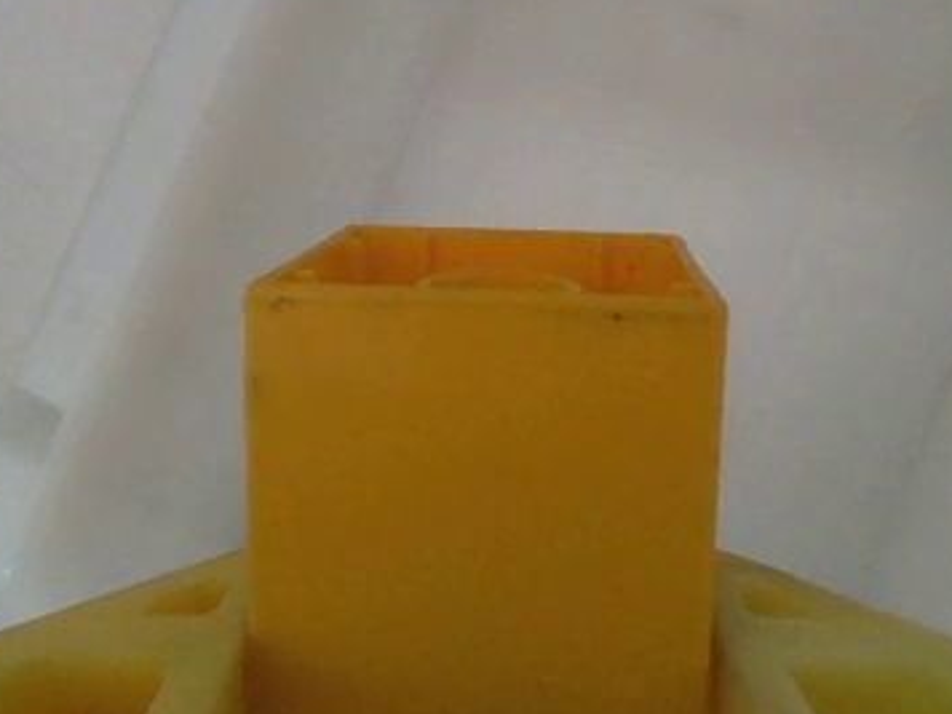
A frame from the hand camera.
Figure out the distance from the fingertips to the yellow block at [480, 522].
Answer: About 0.9 inches
